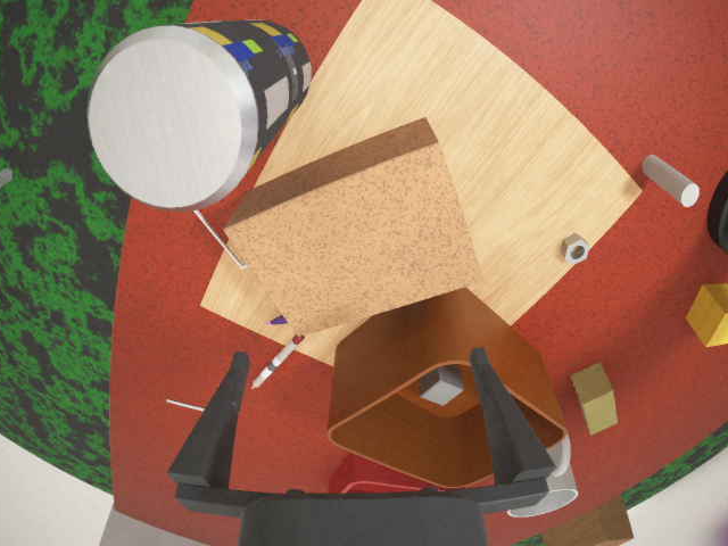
1. If I'm looking through this camera, how far away is the hex key at (220, 240)? Answer in a sentence.
Measured from the camera, the hex key at (220, 240) is 272 mm away.
2. If I'm looking through this camera, how far away is the cube at (441, 385)? Answer in a sentence.
Measured from the camera, the cube at (441, 385) is 319 mm away.
3. If I'm looking through this camera, how far away is the cylinder at (670, 180)? Answer in a sentence.
Measured from the camera, the cylinder at (670, 180) is 198 mm away.
4. If I'm looking through this camera, how far away is the pen at (278, 360)? Answer in a sentence.
Measured from the camera, the pen at (278, 360) is 340 mm away.
5. If I'm looking through this camera, how far away is the can at (193, 107)? Answer in a sentence.
Measured from the camera, the can at (193, 107) is 104 mm away.
6. If I'm looking through this camera, how far away is the point at (414, 281)? Answer in a sentence.
Measured from the camera, the point at (414, 281) is 226 mm away.
7. In the actual world, the can at (193, 107) is how far from the pen at (278, 360)? Answer in a sentence.
The direct distance between the can at (193, 107) and the pen at (278, 360) works out to 271 mm.
8. Which is farther from the spot the photo was taken from, the nut at (578, 251) or the box at (357, 231)? Answer in a sentence.
In terms of distance to the camera, between the nut at (578, 251) and the box at (357, 231) the larger belongs to the nut.
